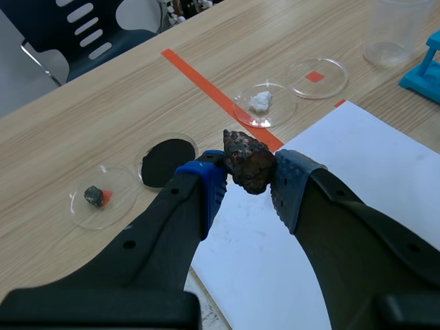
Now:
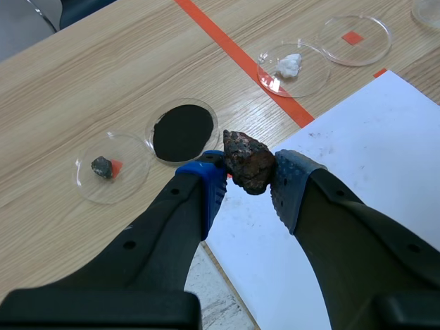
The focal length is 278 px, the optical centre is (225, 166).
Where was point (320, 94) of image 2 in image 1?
[289, 124]
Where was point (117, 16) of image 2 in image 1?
[113, 70]
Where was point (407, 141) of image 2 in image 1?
[366, 158]
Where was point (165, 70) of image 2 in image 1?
[154, 111]
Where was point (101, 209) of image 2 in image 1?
[91, 234]
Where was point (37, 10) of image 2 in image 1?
[47, 71]
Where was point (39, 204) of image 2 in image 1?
[34, 233]
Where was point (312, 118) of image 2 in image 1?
[282, 143]
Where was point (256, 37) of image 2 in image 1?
[233, 80]
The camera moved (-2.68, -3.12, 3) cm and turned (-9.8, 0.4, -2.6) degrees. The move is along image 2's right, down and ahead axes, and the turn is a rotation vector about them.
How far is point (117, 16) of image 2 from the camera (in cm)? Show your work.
In image 1: (113, 70)
Lens distortion: small
Without the rotation = (113, 70) rotated by (9.8, -0.4, 2.6) degrees = (108, 7)
Parallax in x = 108 − 117 = -9 px, too small to triangulate
Estimated depth ≈ 45.5 cm
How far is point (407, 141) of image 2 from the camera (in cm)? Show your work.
In image 1: (366, 158)
Lens distortion: small
Without the rotation = (366, 158) rotated by (9.8, -0.4, 2.6) degrees = (367, 116)
Parallax in x = 367 − 407 = -40 px
Pixels from centre = 367 − 225 = 142 px
Depth = (focal length × move right − pixels from centre × move ahead) ÷ parallax = (278 × (-2.68) − 142 × 3) ÷ (-40) = (-745.04 − 426) ÷ (-40) = -1171.04 ÷ (-40) = 29.3 cm
